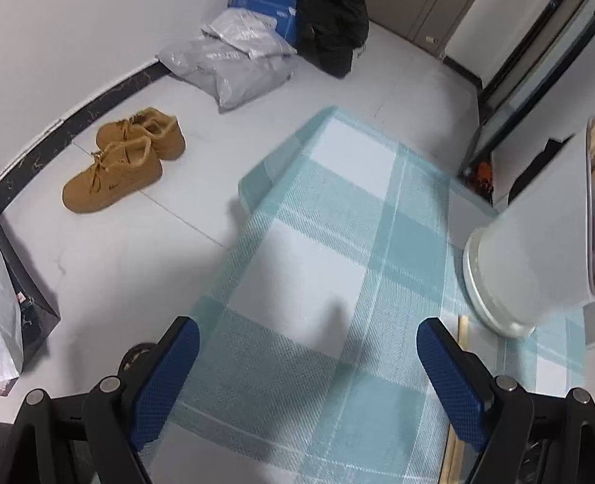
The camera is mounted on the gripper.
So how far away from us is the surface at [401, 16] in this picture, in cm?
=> 172.2 cm.
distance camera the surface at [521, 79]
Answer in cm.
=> 105.5 cm.
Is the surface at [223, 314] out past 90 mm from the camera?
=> Yes.
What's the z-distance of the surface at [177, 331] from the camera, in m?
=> 0.096 m.
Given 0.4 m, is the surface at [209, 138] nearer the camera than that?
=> No.
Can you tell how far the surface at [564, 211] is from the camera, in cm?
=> 13.4 cm.
